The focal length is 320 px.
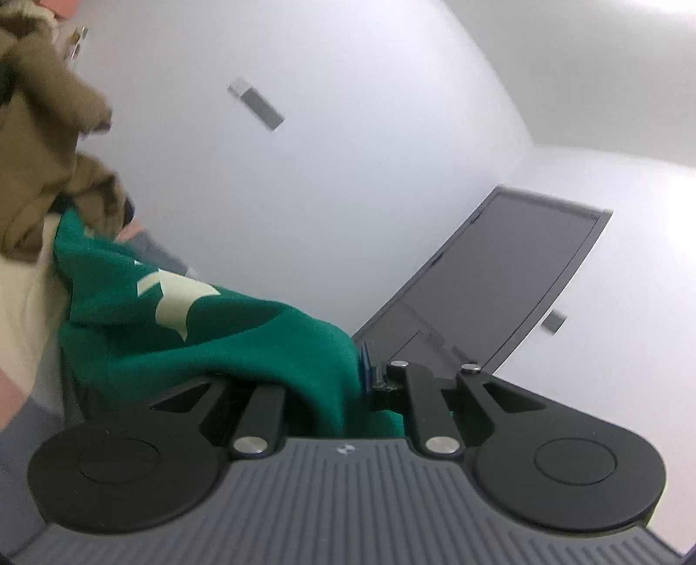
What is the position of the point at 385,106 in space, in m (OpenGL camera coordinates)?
(0.195, 1.006, -1.674)

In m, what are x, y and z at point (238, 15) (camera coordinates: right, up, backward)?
(-0.602, 1.412, -1.210)

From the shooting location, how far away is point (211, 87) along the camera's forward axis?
4.418 feet

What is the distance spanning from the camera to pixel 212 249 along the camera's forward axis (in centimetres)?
166.5

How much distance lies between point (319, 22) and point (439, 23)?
80.3cm

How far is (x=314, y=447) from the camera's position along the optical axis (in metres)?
0.061

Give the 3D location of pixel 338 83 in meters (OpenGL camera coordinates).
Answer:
(-0.073, 1.086, -1.547)

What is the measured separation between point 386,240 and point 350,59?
112.1 centimetres

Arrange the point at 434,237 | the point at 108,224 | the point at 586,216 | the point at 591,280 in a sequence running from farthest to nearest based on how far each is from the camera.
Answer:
1. the point at 434,237
2. the point at 586,216
3. the point at 591,280
4. the point at 108,224

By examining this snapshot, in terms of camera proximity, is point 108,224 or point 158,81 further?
point 158,81

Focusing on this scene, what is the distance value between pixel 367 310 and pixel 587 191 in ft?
5.362

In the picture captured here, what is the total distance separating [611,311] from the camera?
1.034 meters

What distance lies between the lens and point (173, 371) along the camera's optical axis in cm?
9.2

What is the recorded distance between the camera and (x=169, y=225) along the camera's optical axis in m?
1.540

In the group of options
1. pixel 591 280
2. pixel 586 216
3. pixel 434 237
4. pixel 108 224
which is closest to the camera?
pixel 108 224

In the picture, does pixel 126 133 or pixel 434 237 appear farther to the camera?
pixel 434 237

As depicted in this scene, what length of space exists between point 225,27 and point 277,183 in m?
0.965

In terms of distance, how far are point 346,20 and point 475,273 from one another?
1.642 meters

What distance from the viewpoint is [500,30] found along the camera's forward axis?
1500 mm

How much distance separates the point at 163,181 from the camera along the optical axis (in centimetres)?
144.9

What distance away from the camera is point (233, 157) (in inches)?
60.45

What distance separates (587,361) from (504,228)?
40.11 inches

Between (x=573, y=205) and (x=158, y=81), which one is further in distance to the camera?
(x=573, y=205)
